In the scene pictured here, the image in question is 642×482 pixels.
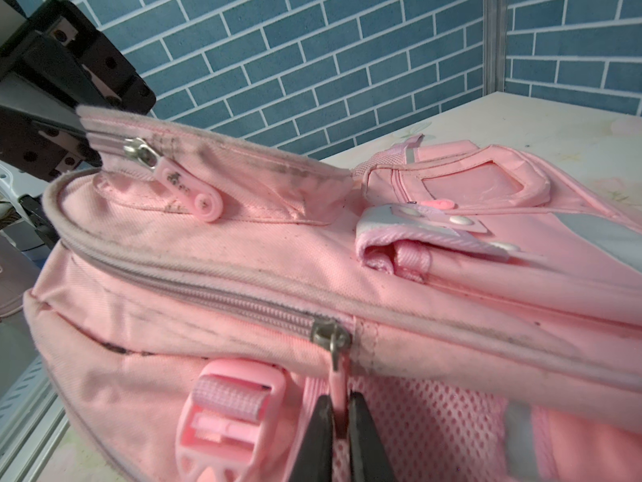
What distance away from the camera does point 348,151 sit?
610mm

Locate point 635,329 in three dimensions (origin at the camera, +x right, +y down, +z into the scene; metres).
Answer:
(0.122, 0.032, 0.096)

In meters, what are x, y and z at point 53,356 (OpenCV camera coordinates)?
(-0.129, 0.052, 0.137)

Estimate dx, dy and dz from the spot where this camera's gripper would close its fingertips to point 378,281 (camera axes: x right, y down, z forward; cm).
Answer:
(1.6, -4.0, 0.4)

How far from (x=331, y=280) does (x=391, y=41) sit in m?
0.655

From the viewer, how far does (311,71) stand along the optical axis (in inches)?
23.76

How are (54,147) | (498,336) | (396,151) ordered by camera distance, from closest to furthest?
(498,336) < (54,147) < (396,151)

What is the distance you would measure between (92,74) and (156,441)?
0.216 m

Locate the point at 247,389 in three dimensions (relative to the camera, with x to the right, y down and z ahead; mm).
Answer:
(-27, 51, 100)

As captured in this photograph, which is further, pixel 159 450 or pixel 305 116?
pixel 305 116

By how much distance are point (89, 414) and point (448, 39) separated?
0.771m

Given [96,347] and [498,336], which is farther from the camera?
[96,347]

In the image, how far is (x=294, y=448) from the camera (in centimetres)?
9.2

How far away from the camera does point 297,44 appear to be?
0.579 metres

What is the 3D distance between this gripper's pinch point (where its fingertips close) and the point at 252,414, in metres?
0.029

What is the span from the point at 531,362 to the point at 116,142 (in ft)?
0.597

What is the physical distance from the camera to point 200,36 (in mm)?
564

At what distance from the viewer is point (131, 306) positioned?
0.406 feet

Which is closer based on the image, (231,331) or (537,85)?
(231,331)

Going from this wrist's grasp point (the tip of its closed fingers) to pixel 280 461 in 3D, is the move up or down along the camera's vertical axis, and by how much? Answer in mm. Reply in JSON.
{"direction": "down", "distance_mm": 20}

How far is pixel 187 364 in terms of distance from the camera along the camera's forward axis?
11.6 centimetres

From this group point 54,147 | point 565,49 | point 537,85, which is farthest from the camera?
point 537,85

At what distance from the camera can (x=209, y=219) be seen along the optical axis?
121 millimetres

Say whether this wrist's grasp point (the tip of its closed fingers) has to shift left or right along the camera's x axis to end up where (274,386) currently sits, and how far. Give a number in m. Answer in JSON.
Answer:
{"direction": "left", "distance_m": 0.022}

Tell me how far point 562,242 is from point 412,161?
19.1 cm

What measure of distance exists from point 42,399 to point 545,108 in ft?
2.602

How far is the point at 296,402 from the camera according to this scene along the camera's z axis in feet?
0.331
